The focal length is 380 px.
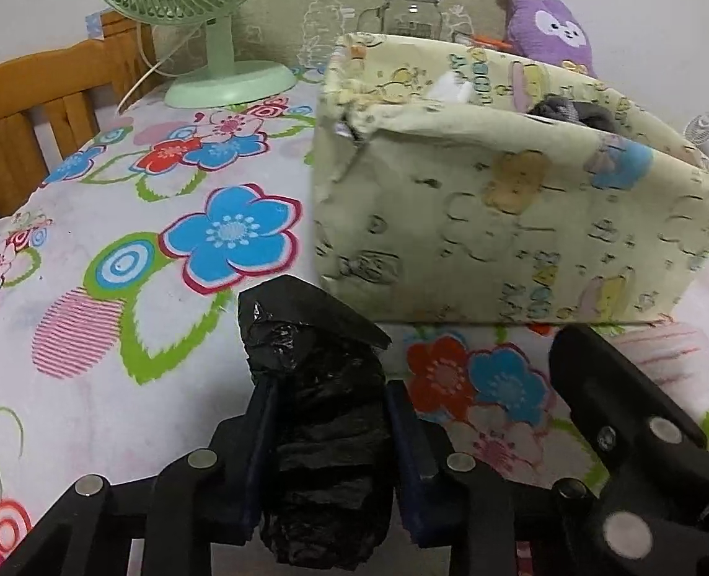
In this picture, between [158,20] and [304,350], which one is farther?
[158,20]

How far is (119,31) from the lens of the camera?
0.39 meters

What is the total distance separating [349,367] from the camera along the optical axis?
11.5 cm

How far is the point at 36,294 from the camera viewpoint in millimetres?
166

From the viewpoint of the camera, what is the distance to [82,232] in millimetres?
208

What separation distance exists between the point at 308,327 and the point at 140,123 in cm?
37.4

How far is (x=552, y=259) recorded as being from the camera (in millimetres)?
134

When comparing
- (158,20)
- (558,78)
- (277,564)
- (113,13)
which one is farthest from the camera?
(113,13)

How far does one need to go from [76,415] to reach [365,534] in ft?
0.41

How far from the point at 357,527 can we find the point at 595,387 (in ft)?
0.21

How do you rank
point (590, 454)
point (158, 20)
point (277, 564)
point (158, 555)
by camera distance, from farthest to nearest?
point (158, 20) → point (590, 454) → point (277, 564) → point (158, 555)

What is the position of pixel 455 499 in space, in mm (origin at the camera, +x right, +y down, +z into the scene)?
(21, 42, 67)

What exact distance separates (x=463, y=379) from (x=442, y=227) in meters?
0.07

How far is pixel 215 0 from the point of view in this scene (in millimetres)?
281

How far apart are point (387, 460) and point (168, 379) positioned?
0.10 m

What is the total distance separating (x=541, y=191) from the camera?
112 millimetres

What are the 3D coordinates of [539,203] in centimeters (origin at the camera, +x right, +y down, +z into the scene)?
(6.3, -2.8, 11.6)

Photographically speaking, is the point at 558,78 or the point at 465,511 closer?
the point at 465,511

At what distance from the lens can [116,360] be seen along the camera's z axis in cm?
14.4

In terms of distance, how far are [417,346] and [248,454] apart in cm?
9.7

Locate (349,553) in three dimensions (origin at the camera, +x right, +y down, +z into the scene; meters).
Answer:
(0.000, 0.065, 0.077)

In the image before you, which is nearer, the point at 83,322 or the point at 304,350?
the point at 304,350

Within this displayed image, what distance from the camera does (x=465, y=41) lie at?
16.94 inches
